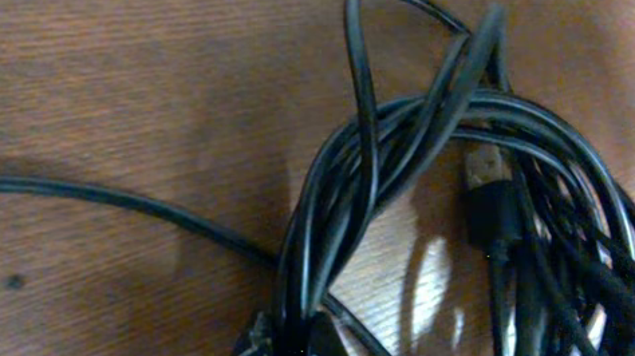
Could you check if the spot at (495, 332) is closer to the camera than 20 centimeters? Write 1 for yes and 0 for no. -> 1
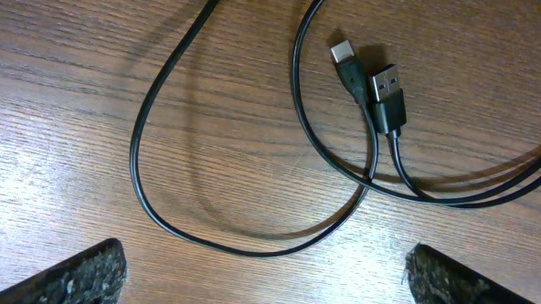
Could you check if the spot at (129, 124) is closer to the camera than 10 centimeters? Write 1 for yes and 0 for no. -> 0
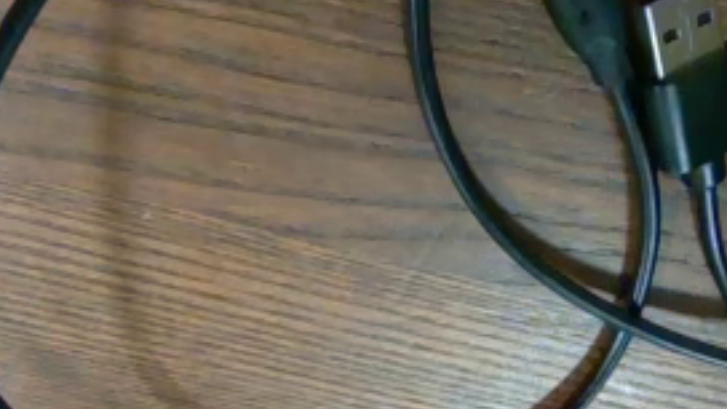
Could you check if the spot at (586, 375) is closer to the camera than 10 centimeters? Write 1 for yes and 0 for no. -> 0
